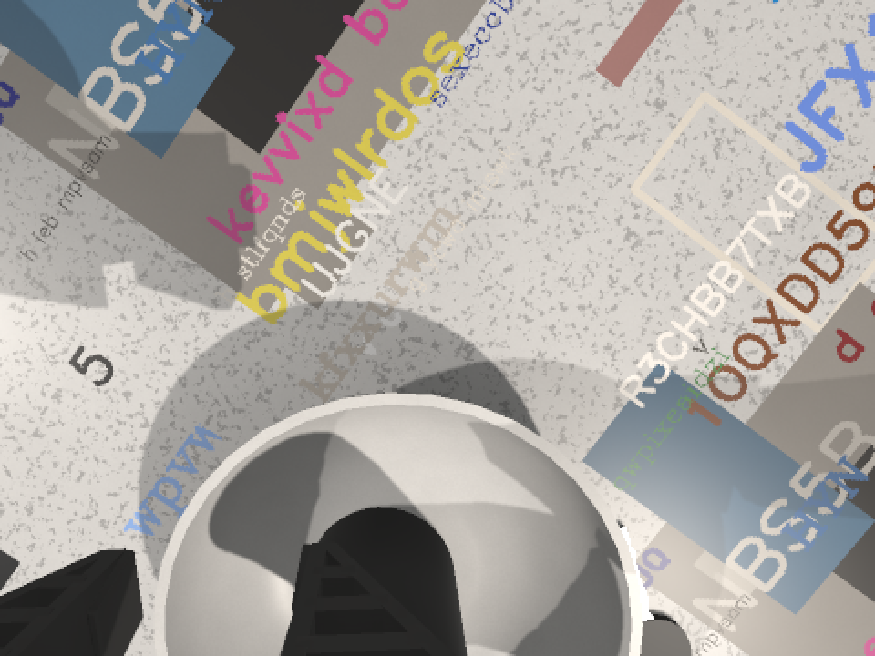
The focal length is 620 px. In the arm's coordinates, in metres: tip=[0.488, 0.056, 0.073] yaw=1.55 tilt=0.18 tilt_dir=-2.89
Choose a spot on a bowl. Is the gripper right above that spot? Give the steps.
Bowl: at (432, 469)
Where the gripper would land: (294, 454)
Error right in the picture ≈ 0.041 m
Error up in the picture ≈ -0.009 m
Picture right, in the arm's axes = (cos(yaw), sin(yaw)) = (cos(1.55), sin(1.55)) = (0.021, 1.000)
Picture up, in the arm's axes = (-sin(yaw), cos(yaw)) = (-1.000, 0.021)
Move = error right × picture right + error up × picture up = 0.041 × (0.021, 1.000) + (-0.009) × (-1.000, 0.021) = (0.010, 0.041) m
Goal = tip + move = (0.488, 0.056) + (0.010, 0.041) = (0.498, 0.097) m
Length of the move = √(0.010² + 0.041²) = 0.042 m
Lined up (within 0.02 m)? 0.042 ≥ 0.02, so no
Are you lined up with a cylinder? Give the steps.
Cylinder: at (405, 565)
Where the gripper would land: (294, 454)
Error right in the picture ≈ 0.032 m
Error up in the picture ≈ -0.022 m
Picture right, in the arm's axes = (cos(yaw), sin(yaw)) = (cos(1.55), sin(1.55)) = (0.021, 1.000)
Picture up, in the arm's axes = (-sin(yaw), cos(yaw)) = (-1.000, 0.021)
Move = error right × picture right + error up × picture up = 0.032 × (0.021, 1.000) + (-0.022) × (-1.000, 0.021) = (0.023, 0.032) m
Goal = tip + move = (0.488, 0.056) + (0.023, 0.032) = (0.511, 0.088) m
Length of the move = √(0.023² + 0.032²) = 0.039 m
Lined up (within 0.02 m)? 0.039 ≥ 0.02, so no
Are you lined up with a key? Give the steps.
Key: at (658, 625)
Where the gripper would land: (294, 454)
Error right in the picture ≈ 0.114 m
Error up in the picture ≈ -0.064 m
Picture right, in the arm's axes = (cos(yaw), sin(yaw)) = (cos(1.55), sin(1.55)) = (0.021, 1.000)
Picture up, in the arm's axes = (-sin(yaw), cos(yaw)) = (-1.000, 0.021)
Move = error right × picture right + error up × picture up = 0.114 × (0.021, 1.000) + (-0.064) × (-1.000, 0.021) = (0.066, 0.113) m
Goal = tip + move = (0.488, 0.056) + (0.066, 0.113) = (0.554, 0.169) m
Length of the move = √(0.066² + 0.113²) = 0.131 m
Lined up (within 0.02 m)? 0.131 ≥ 0.02, so no
